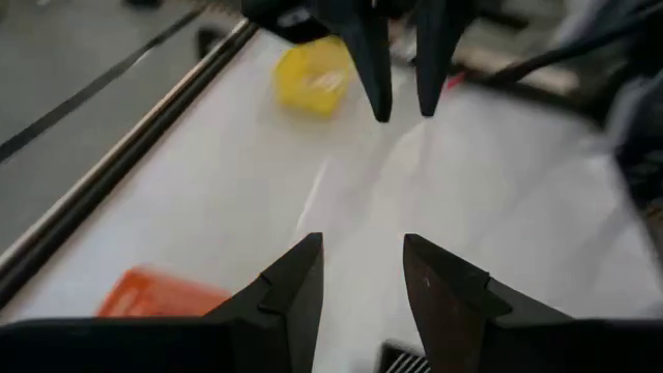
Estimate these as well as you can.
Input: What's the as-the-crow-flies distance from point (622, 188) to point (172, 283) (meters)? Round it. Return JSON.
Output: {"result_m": 0.70}
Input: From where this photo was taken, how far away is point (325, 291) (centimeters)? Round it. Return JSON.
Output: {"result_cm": 36}
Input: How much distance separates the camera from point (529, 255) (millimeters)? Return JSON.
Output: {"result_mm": 443}
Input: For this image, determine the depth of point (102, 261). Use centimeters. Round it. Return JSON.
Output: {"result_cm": 34}
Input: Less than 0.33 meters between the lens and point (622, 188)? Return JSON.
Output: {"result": false}
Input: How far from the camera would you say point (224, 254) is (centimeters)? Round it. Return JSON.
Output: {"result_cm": 37}
